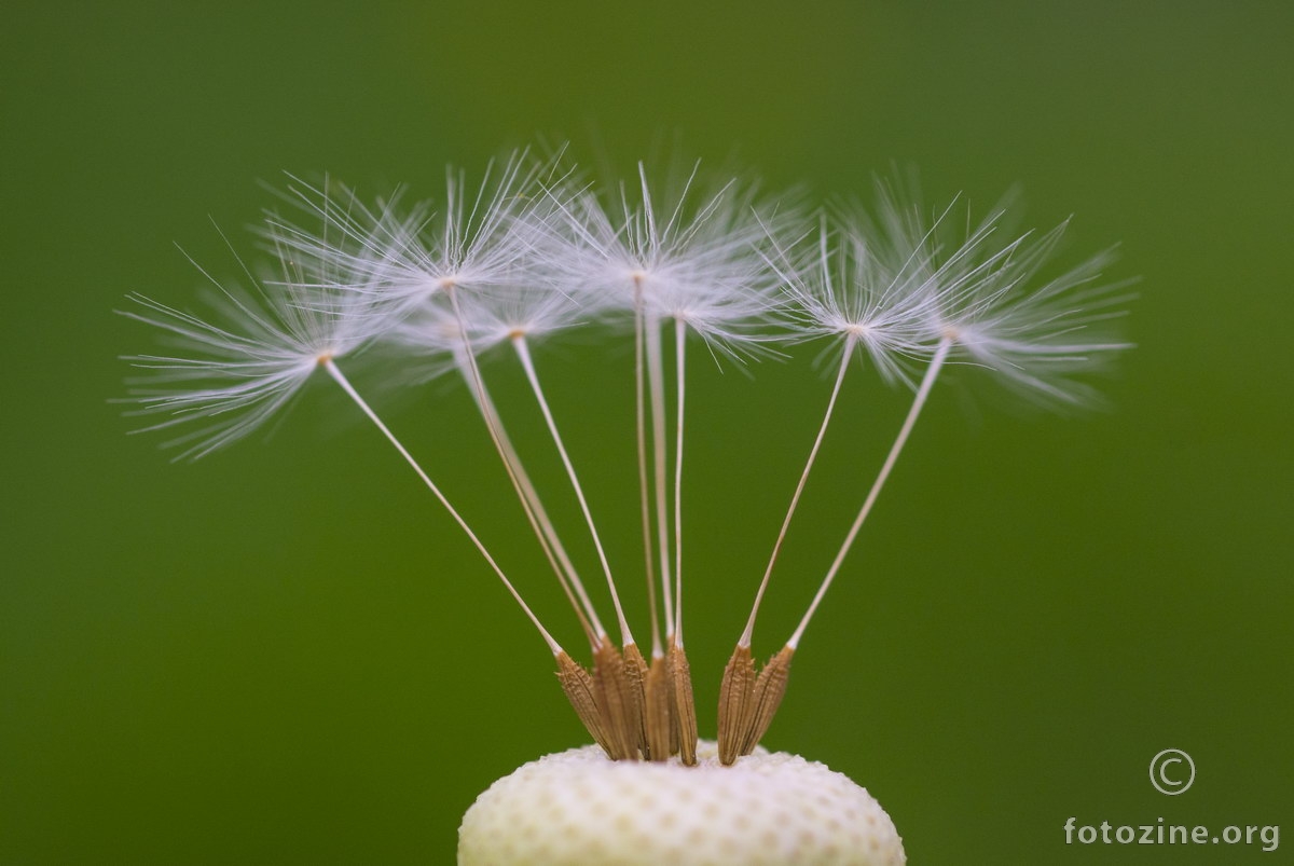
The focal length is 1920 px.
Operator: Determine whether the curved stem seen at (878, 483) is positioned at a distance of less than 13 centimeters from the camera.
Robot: Yes
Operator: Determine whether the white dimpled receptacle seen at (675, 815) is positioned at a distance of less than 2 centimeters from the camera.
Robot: No
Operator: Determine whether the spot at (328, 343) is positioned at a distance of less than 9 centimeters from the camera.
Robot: Yes
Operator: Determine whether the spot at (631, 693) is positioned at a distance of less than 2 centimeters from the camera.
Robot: No
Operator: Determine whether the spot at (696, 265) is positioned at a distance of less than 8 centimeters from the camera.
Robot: Yes
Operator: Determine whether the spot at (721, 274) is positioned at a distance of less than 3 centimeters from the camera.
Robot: No
